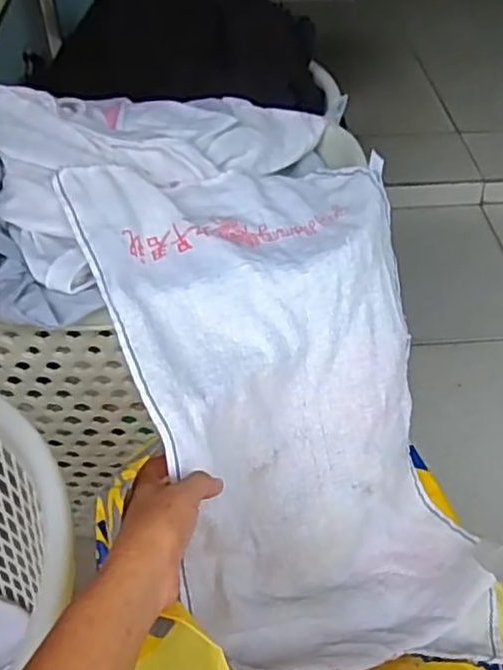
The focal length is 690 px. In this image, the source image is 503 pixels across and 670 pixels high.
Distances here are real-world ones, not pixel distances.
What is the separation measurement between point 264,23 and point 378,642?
0.698 m

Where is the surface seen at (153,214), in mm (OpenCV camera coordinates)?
(-81, -99, 596)

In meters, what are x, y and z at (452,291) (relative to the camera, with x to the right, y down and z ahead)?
(0.342, -0.073, 1.168)

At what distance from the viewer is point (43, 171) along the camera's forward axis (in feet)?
1.929

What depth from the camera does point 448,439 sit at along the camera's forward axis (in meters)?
0.936

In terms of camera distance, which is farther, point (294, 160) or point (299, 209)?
point (294, 160)

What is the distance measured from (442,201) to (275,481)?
94.5 cm

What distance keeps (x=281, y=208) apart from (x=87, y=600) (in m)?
0.385

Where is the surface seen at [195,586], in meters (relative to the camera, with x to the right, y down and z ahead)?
(-0.046, 0.206, 0.545)

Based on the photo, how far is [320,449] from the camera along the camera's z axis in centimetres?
57.8

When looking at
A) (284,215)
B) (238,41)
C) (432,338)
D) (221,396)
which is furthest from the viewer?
(432,338)

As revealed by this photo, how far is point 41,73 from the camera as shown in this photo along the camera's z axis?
97.5 centimetres

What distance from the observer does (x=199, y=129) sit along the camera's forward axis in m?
0.672

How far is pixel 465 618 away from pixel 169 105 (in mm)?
560

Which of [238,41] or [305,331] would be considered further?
[238,41]

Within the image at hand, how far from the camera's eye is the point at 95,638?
344 millimetres

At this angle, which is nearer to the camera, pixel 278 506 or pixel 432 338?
pixel 278 506

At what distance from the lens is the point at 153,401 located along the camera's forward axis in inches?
18.72

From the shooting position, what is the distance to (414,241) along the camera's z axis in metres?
1.259

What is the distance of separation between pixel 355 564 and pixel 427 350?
509 mm

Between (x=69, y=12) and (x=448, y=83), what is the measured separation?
2.878ft

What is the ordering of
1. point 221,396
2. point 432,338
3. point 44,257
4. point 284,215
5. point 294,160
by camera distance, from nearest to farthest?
point 221,396 → point 44,257 → point 284,215 → point 294,160 → point 432,338

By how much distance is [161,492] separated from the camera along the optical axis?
43.5 centimetres
